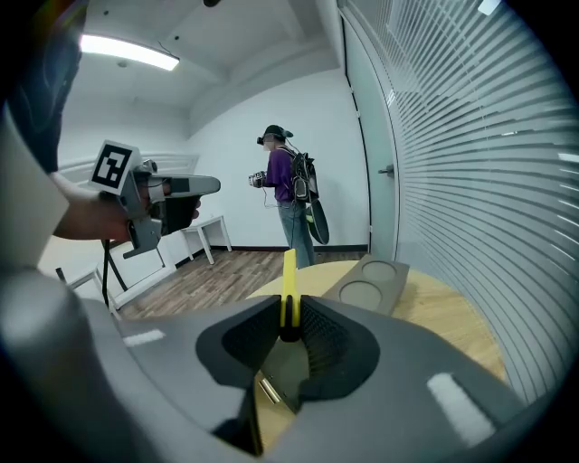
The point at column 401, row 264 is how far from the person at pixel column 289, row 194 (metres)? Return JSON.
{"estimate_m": 0.91}
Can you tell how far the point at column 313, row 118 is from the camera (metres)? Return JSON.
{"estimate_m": 1.36}
